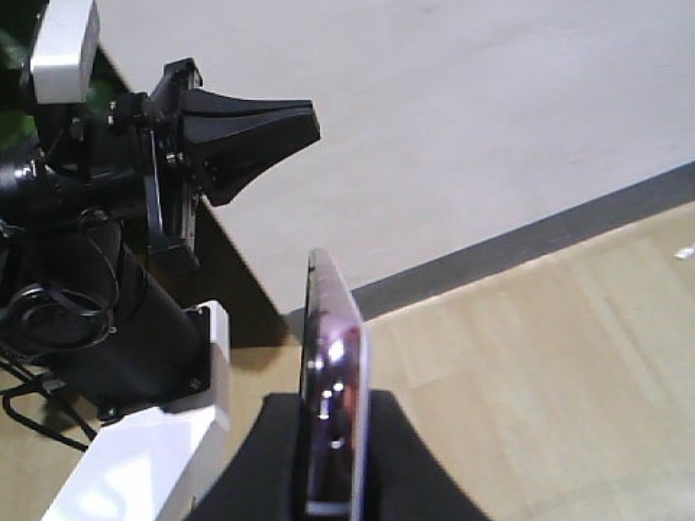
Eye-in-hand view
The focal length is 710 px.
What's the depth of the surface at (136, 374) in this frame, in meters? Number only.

0.496

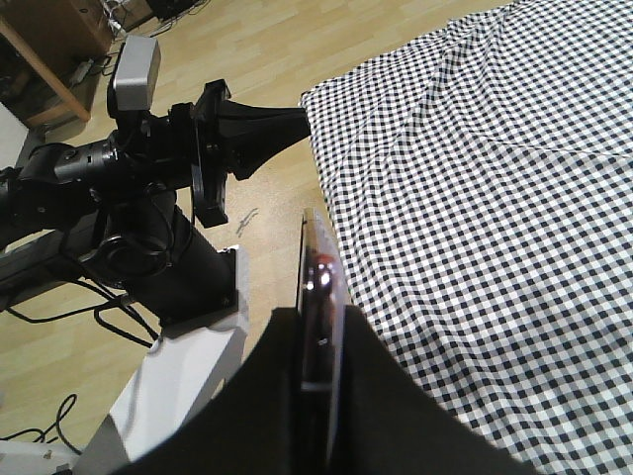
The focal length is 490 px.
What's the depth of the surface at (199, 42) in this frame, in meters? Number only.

2.891

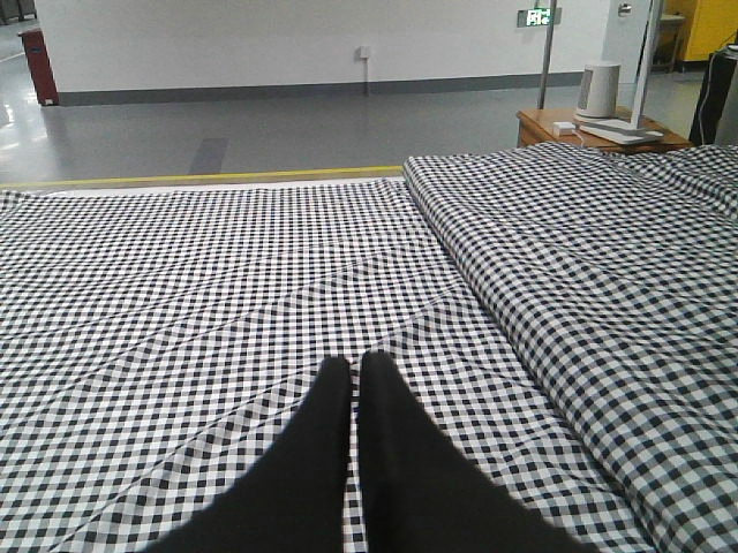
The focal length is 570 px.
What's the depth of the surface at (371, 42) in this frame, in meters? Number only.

4.676

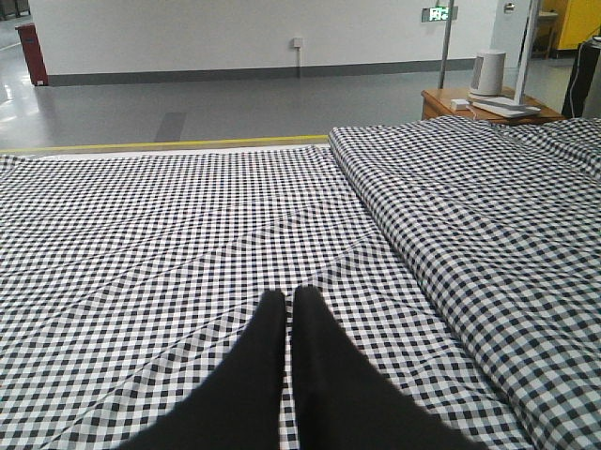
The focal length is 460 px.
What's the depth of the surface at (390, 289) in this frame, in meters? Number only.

0.842

